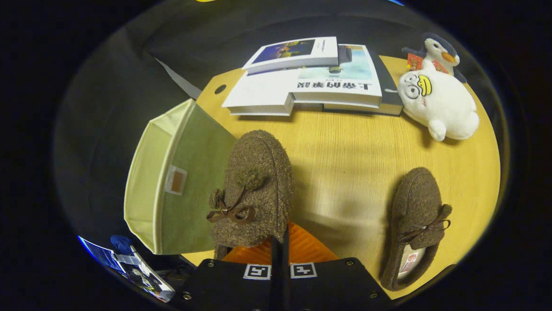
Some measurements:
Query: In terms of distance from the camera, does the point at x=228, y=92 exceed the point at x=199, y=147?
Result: yes
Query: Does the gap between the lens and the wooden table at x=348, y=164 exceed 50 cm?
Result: no
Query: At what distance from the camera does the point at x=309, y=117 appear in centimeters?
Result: 33.3 cm
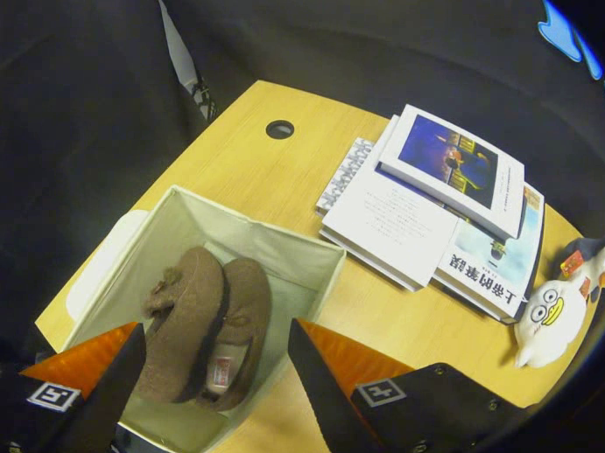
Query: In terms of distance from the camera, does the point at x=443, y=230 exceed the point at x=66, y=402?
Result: yes
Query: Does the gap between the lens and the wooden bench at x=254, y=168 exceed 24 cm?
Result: yes
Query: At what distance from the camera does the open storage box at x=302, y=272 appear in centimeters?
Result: 35.4 cm
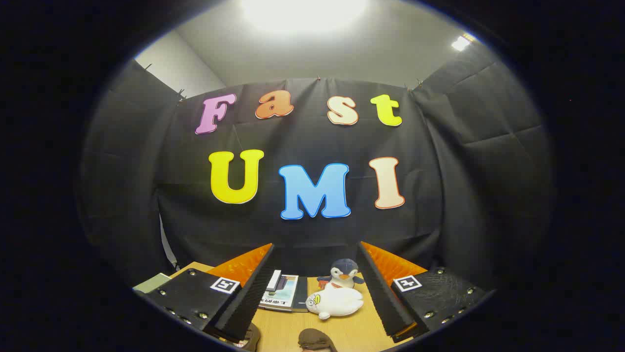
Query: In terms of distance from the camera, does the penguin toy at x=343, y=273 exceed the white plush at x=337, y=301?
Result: yes
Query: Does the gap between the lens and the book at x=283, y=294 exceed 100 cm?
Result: no
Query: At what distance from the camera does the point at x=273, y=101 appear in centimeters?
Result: 95.1 cm
